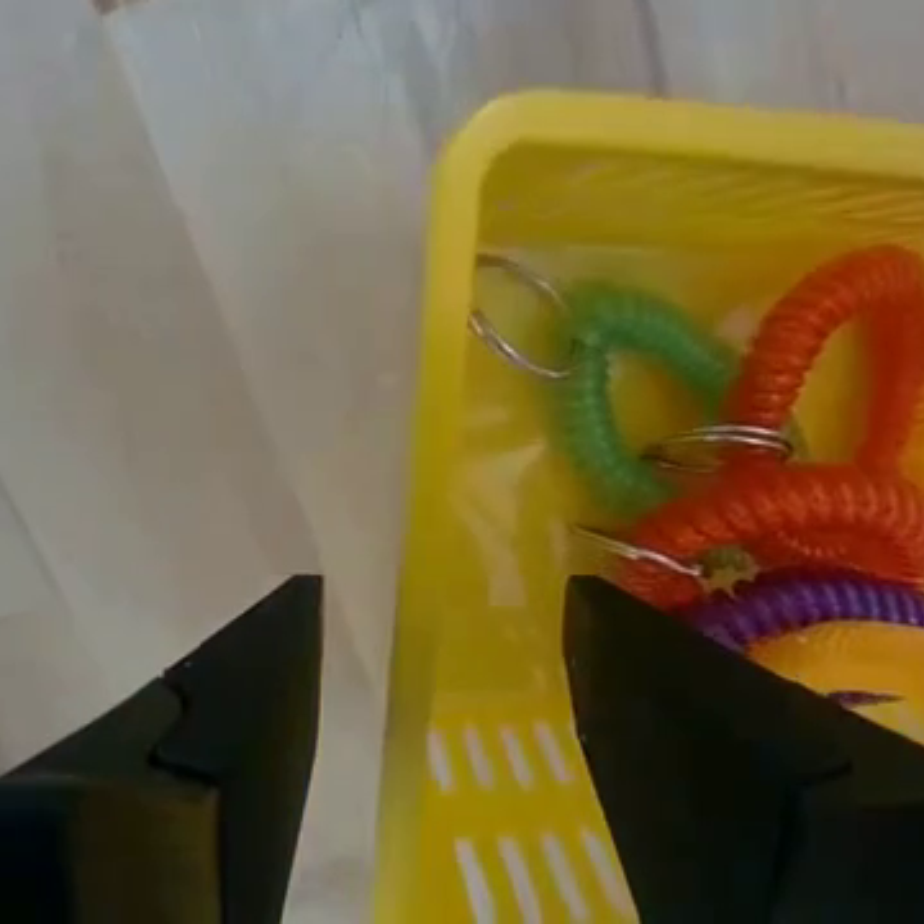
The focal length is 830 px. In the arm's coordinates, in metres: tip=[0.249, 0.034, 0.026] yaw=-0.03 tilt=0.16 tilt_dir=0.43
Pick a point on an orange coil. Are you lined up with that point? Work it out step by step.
Orange coil: at (904, 663)
Going straight down, the gripper lands at: (393, 507)
Offset right in the picture ≈ 0.075 m
Offset up in the picture ≈ -0.017 m
Picture right, in the arm's axes = (cos(yaw), sin(yaw)) = (cos(-0.03), sin(-0.03)) = (1.000, -0.030)
Picture up, in the arm's axes = (-sin(yaw), cos(yaw)) = (0.030, 1.000)
Move = offset right × picture right + offset up × picture up = 0.075 × (1.000, -0.030) + (-0.017) × (0.030, 1.000) = (0.074, -0.019) m
New position = tip + move = (0.249, 0.034) + (0.074, -0.019) = (0.323, 0.015) m
Length of the move = √(0.074² + (-0.019)²) = 0.076 m
Lined up (within 0.02 m)? 0.076 ≥ 0.02, so no
